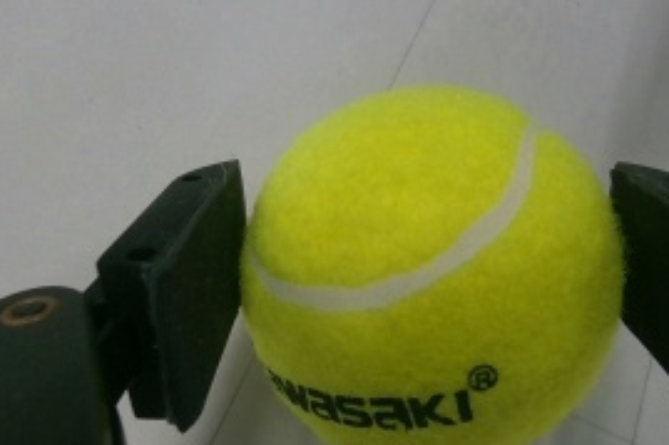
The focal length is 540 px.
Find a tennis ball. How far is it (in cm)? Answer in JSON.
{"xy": [431, 264], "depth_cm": 6.5}
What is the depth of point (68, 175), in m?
0.127
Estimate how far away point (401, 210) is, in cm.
6.7
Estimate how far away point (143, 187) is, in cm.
13.0
